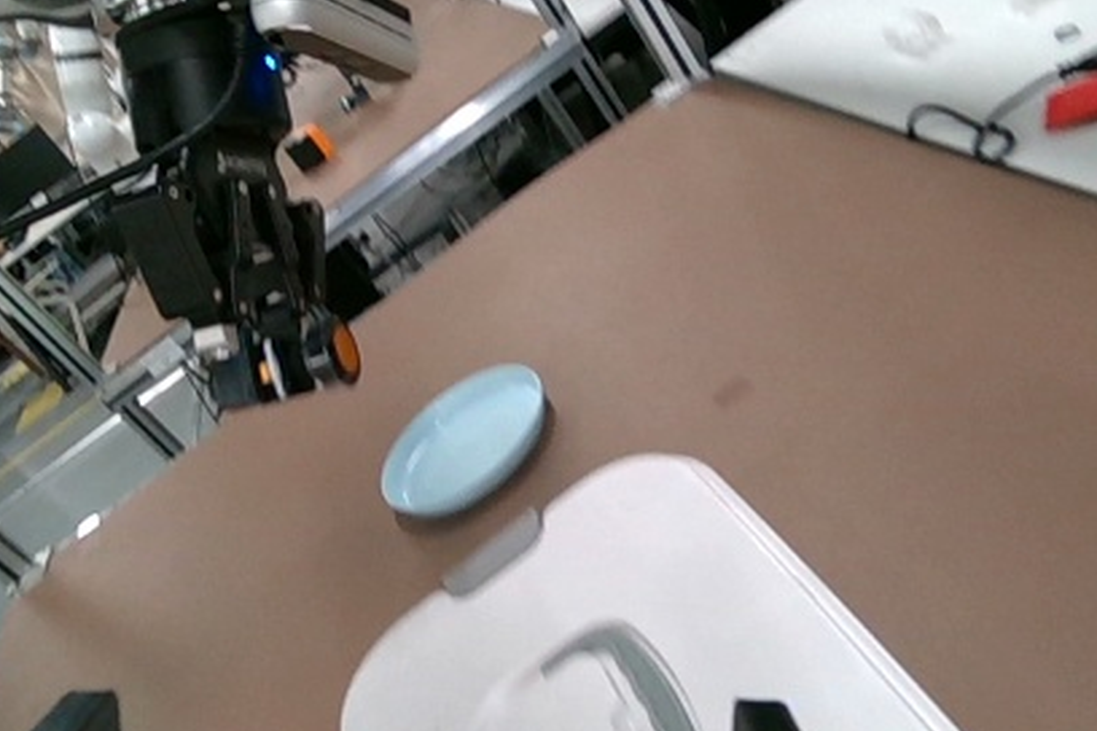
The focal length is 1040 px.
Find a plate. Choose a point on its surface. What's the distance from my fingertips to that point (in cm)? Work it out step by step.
Where the fingertips would meet: at (435, 721), depth ≈ 16.4 cm
Plate: at (471, 439), depth ≈ 100.6 cm
Ahead = object depth − fingertip depth = 100.6 − 16.4 = 84.2 cm
Right of the fingertips ≈ -2.0 cm
Down from the fingertips ≈ 3.3 cm
Straight-line distance = √(ahead² + right² + down²) = √(84.2² + (-2.0)² + 3.3²) = 84.3 cm
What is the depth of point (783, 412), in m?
0.775
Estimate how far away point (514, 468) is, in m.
0.932
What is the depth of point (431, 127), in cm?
204.5
